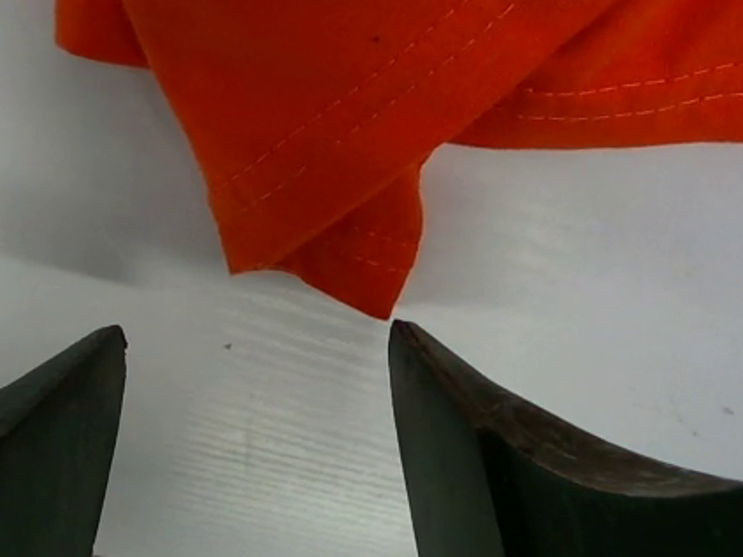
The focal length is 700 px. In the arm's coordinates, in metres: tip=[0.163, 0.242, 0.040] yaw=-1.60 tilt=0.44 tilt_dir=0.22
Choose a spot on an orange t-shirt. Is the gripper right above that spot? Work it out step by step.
Orange t-shirt: at (418, 0)
Where the gripper would land: (267, 301)
Error right in the picture: about 0.028 m
Error up in the picture: about 0.070 m
Picture right, in the arm's axes = (cos(yaw), sin(yaw)) = (cos(-1.60), sin(-1.60)) = (-0.029, -1.000)
Picture up, in the arm's axes = (-sin(yaw), cos(yaw)) = (1.000, -0.029)
Move = error right * picture right + error up * picture up = 0.028 * (-0.029, -1.000) + 0.070 * (1.000, -0.029) = (0.069, -0.030) m
Goal = tip + move = (0.163, 0.242) + (0.069, -0.030) = (0.232, 0.212) m
Distance to move = sqrt(0.069^2 + (-0.030)^2) = 0.075 m
Lined up (within 0.02 m)? 0.075 >= 0.02, so no
